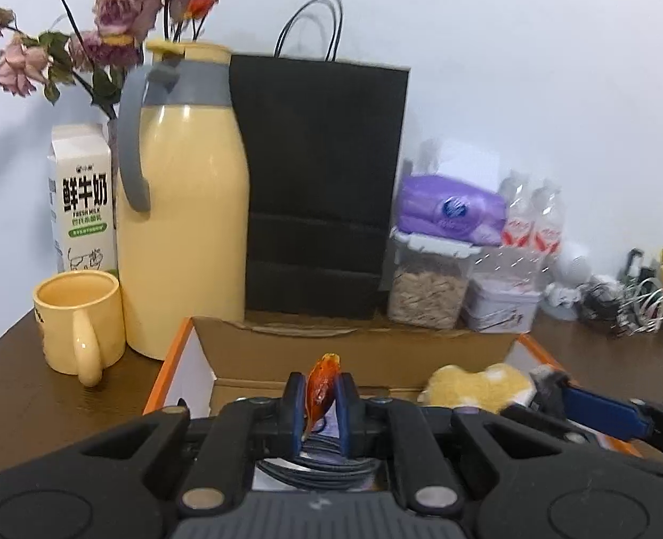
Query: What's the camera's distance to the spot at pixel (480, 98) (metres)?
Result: Around 0.547 m
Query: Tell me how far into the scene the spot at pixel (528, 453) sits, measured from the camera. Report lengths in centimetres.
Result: Around 7.5 cm
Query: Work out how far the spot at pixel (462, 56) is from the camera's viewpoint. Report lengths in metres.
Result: Around 0.523 m
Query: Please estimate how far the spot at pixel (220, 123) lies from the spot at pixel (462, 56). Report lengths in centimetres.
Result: Around 40.1 cm
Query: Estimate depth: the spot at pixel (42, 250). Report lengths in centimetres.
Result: Around 58.1 cm
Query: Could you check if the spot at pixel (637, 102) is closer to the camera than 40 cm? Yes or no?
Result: No
